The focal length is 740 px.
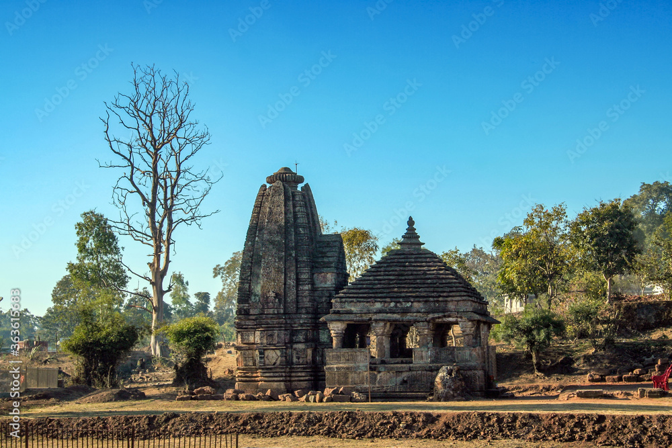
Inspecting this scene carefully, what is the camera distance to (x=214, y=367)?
3628cm

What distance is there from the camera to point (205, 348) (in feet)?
89.6

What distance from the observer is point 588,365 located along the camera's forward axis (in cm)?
2841

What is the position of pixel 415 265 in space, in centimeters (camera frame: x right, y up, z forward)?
(226, -118, 2098)

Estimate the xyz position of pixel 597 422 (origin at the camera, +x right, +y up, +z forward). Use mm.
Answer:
(5068, -3852, 14344)

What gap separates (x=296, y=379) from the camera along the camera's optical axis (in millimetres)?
22062

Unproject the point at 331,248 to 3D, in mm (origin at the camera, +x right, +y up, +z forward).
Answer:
(-138, -786, 23406)

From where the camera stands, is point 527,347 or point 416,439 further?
point 527,347

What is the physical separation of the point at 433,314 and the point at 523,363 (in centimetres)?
1164

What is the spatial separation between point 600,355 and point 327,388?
552 inches

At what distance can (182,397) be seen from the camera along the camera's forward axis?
20453mm

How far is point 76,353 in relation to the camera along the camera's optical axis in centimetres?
2692

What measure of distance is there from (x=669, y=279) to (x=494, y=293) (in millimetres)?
40342

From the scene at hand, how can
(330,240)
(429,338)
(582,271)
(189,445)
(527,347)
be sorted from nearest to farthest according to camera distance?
1. (189,445)
2. (429,338)
3. (330,240)
4. (527,347)
5. (582,271)

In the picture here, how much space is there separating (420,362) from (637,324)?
16.9 m

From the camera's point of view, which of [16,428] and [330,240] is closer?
[16,428]

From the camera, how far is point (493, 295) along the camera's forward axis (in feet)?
249

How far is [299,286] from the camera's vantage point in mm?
22625

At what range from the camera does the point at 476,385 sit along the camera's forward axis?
64.2 ft

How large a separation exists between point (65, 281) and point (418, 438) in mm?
53713

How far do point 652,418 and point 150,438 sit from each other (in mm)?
10215

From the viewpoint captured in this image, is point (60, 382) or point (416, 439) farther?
point (60, 382)

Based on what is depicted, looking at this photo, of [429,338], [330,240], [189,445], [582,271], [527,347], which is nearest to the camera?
[189,445]
